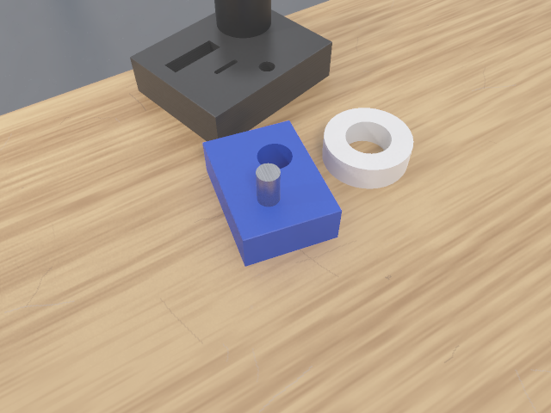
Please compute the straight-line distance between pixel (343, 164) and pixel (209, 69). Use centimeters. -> Around 12.7 cm.
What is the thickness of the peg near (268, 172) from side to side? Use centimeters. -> Around 1.4 cm.
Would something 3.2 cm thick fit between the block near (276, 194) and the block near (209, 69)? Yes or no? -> No.
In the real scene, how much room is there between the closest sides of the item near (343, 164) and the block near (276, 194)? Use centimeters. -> Around 1.8 cm.
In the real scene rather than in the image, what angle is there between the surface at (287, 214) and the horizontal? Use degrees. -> Around 0°.
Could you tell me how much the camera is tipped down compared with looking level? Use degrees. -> Around 51°.
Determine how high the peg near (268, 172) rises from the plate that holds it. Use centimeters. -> Around 2.3 cm.
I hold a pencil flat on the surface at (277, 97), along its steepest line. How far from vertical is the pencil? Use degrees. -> Around 0°.
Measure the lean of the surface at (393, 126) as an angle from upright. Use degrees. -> Around 89°.
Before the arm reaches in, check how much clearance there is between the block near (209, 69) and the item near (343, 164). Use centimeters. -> Around 4.9 cm.
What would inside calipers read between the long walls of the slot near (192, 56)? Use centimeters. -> Around 1.3 cm.
